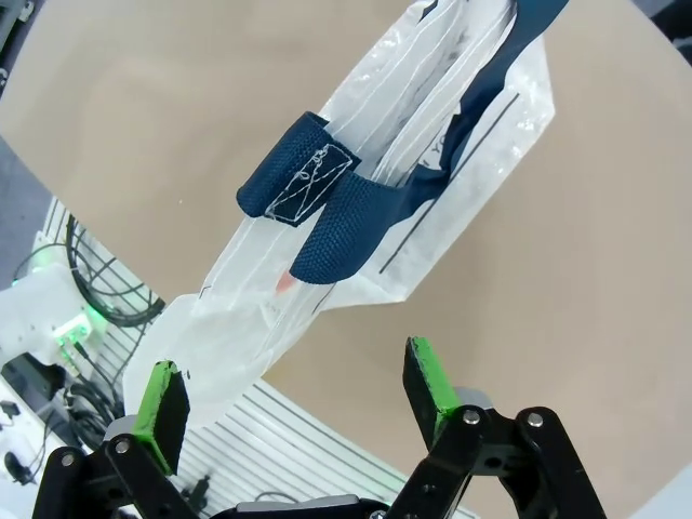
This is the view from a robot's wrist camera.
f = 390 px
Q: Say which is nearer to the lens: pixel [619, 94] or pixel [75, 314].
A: pixel [619, 94]
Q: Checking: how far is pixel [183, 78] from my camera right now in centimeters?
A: 38.4
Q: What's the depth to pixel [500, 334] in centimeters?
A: 38.7
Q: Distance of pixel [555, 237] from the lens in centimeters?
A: 35.5
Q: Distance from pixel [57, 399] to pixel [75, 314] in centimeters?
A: 30.8
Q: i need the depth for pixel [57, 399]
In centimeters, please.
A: 70.4
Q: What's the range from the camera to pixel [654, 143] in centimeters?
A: 30.6
